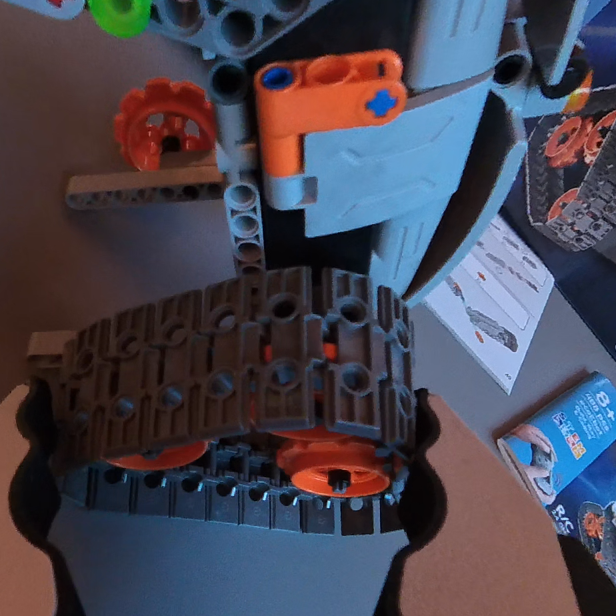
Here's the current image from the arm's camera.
What's the z-distance of the spot at (297, 555) from the camera? Answer: 6.6 in
Tell me the distance from the viewpoint to the spot at (132, 555). Answer: 5.3 in
Does the spot at (85, 158) lie beyond 10 in of the camera? Yes or no? Answer: No
Find the distance between the spot at (87, 401) and the camera. Answer: 4.7 in
Which sits closer to the camera, the spot at (393, 264) or the spot at (223, 71), in this frame? Answer: The spot at (223, 71)
Quick one: depth of the spot at (105, 594)? Answer: 4.9 in
Can you measure the spot at (105, 594) to the spot at (132, 555)? Answer: 0.5 in
